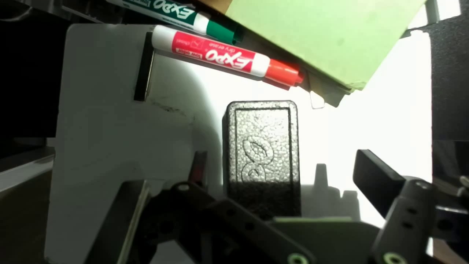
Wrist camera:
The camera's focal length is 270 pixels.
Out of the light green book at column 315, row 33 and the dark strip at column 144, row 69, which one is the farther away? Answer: The dark strip
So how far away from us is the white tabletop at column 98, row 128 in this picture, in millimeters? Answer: 231 mm
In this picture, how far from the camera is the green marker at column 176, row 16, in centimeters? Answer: 20.4 cm
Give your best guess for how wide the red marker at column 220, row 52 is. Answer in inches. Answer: 0.7 in
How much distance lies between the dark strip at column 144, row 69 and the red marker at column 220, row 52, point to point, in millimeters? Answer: 66 mm
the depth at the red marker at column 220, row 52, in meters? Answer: 0.203 m
